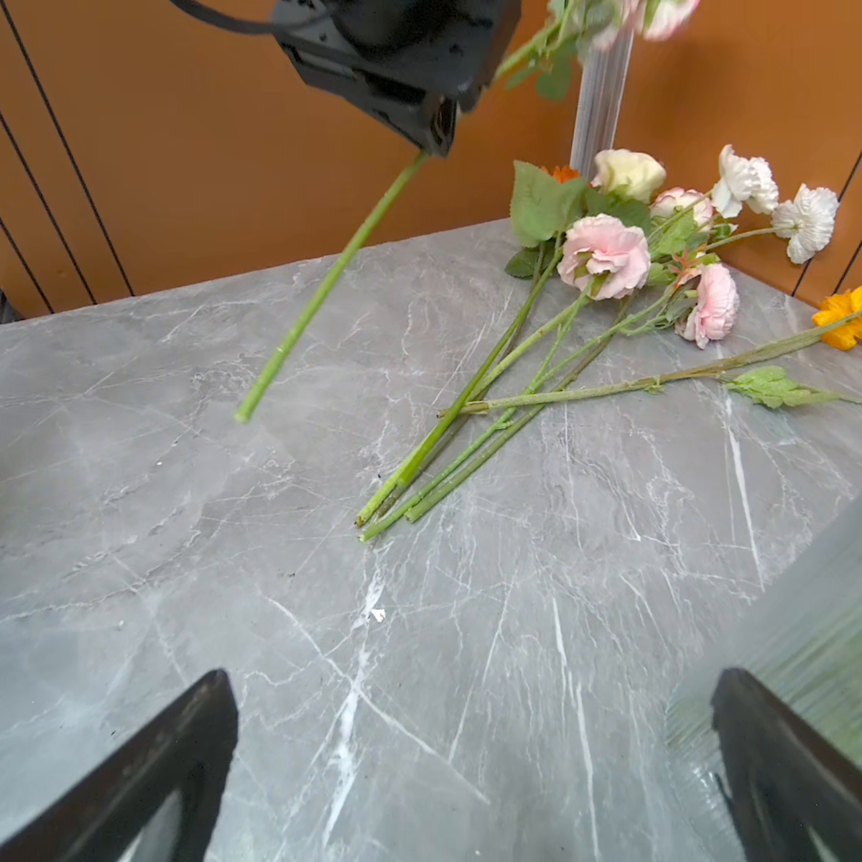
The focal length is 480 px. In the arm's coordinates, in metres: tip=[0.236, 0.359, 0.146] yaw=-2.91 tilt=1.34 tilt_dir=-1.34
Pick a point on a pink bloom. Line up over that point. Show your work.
Pink bloom: pixel (603, 267)
Where the gripper would land: (457, 853)
Error right in the image: about 0.116 m
Error up in the image: about 0.354 m
Image right, in the arm's axes = (cos(yaw), sin(yaw)) = (cos(-2.91), sin(-2.91)) = (-0.973, -0.230)
Image up, in the arm's axes = (-sin(yaw), cos(yaw)) = (0.230, -0.973)
Move = error right * image right + error up * image up = 0.116 * (-0.973, -0.230) + 0.354 * (0.230, -0.973) = (-0.031, -0.371) m
New position = tip + move = (0.236, 0.359) + (-0.031, -0.371) = (0.205, -0.012) m
Distance to move = sqrt((-0.031)^2 + (-0.371)^2) = 0.372 m
Already lined up (within 0.02 m)? 0.372 >= 0.02, so no
